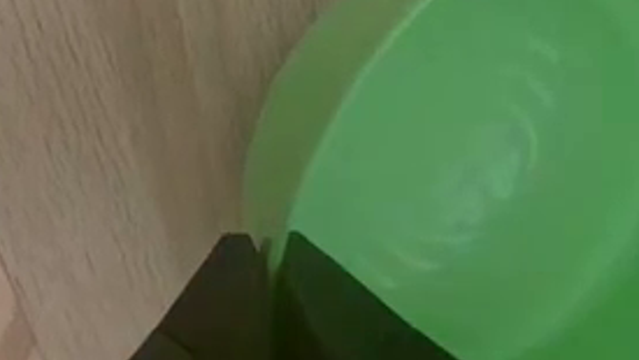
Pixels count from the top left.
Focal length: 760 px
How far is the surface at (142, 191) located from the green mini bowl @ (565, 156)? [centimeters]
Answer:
9.1
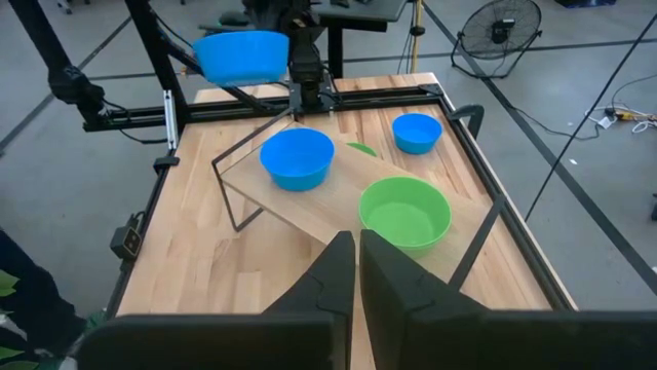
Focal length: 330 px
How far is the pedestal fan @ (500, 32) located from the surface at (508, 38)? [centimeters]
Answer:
10.1
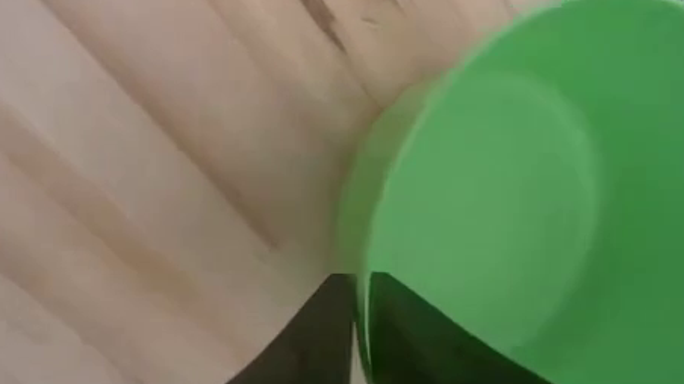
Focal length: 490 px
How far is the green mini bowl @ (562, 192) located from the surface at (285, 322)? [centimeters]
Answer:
9.7
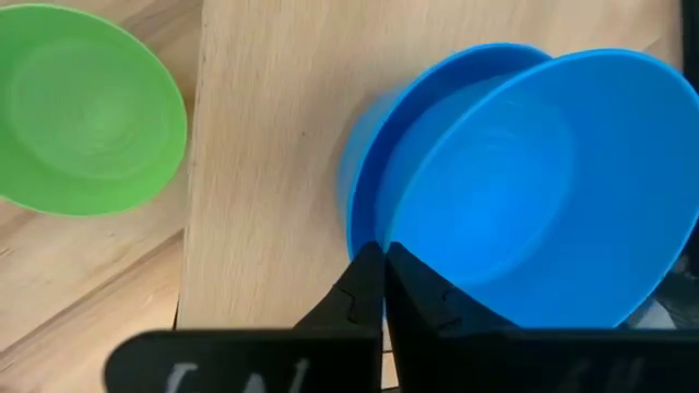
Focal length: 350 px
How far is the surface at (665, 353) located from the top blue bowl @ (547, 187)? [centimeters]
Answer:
13.5
